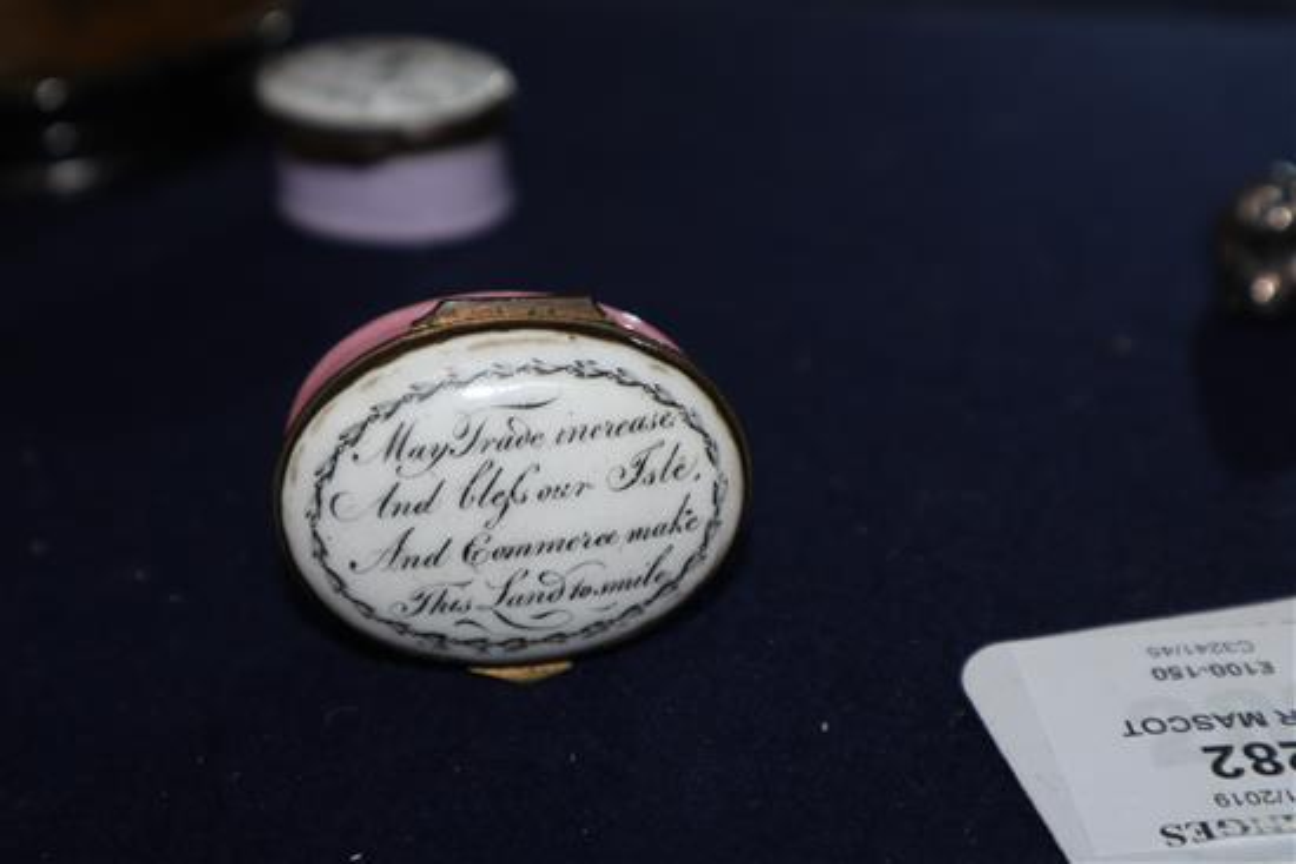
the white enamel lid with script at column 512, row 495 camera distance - 9.2 inches
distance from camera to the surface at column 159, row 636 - 10.2 inches
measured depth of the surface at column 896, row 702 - 9.8 inches
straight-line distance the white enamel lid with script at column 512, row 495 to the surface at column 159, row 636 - 1.9 inches
